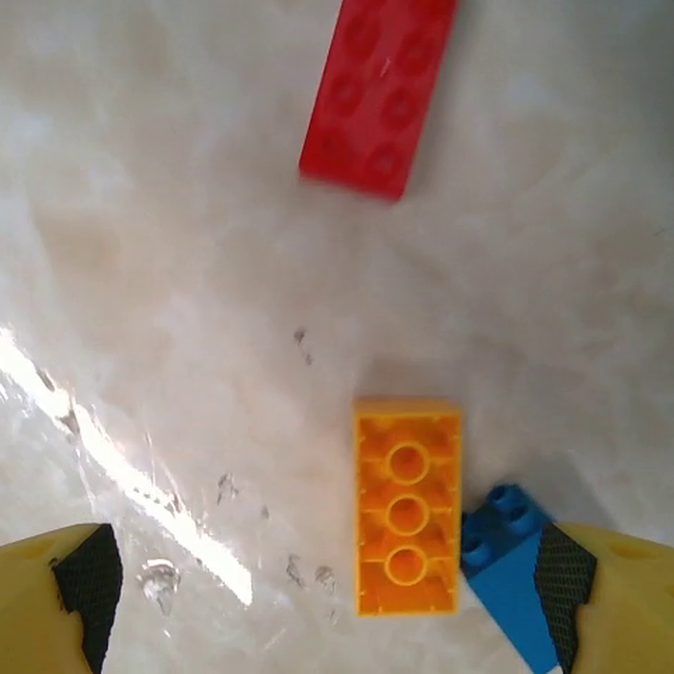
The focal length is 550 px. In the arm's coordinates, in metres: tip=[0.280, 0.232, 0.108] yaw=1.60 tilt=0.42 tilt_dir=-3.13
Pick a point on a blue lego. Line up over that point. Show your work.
Blue lego: at (503, 541)
Where the gripper would land: (326, 440)
Offset right in the picture ≈ 0.052 m
Offset up in the picture ≈ -0.026 m
Picture right, in the arm's axes = (cos(yaw), sin(yaw)) = (cos(1.60), sin(1.60)) = (-0.029, 1.000)
Picture up, in the arm's axes = (-sin(yaw), cos(yaw)) = (-1.000, -0.029)
Move = offset right * picture right + offset up * picture up = 0.052 * (-0.029, 1.000) + (-0.026) * (-1.000, -0.029) = (0.024, 0.053) m
New position = tip + move = (0.280, 0.232) + (0.024, 0.053) = (0.304, 0.285) m
Length of the move = sqrt(0.024^2 + 0.053^2) = 0.058 m
Lined up before moving (within 0.02 m)? 0.058 >= 0.02, so no
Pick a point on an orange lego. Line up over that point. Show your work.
Orange lego: at (407, 509)
Where the gripper would land: (326, 440)
Offset right in the picture ≈ 0.024 m
Offset up in the picture ≈ -0.018 m
Picture right, in the arm's axes = (cos(yaw), sin(yaw)) = (cos(1.60), sin(1.60)) = (-0.029, 1.000)
Picture up, in the arm's axes = (-sin(yaw), cos(yaw)) = (-1.000, -0.029)
Move = offset right * picture right + offset up * picture up = 0.024 * (-0.029, 1.000) + (-0.018) * (-1.000, -0.029) = (0.017, 0.025) m
New position = tip + move = (0.280, 0.232) + (0.017, 0.025) = (0.297, 0.257) m
Length of the move = sqrt(0.017^2 + 0.025^2) = 0.030 m
Lined up before moving (within 0.02 m)? 0.030 >= 0.02, so no
